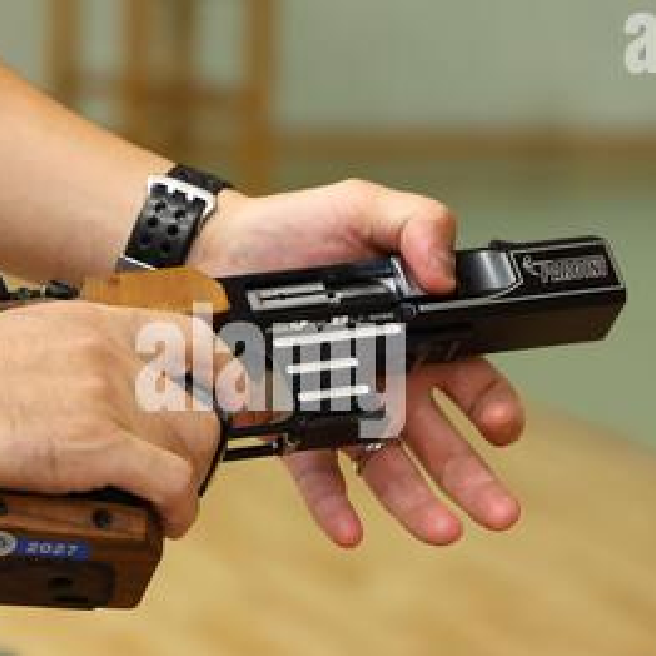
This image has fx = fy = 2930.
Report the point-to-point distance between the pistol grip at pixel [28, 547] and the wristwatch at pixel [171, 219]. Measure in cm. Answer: Close to 26.3 cm.
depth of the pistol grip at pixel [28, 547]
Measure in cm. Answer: Looks like 100.9 cm.
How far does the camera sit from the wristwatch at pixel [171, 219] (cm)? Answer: It's roughly 123.5 cm from the lens.
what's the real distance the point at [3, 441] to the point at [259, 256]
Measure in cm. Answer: Straight line: 26.8 cm.
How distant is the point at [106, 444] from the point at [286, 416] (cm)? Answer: The distance is about 9.1 cm.
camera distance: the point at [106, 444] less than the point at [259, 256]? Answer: Yes
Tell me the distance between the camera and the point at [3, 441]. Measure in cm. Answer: I'd estimate 100.4 cm.
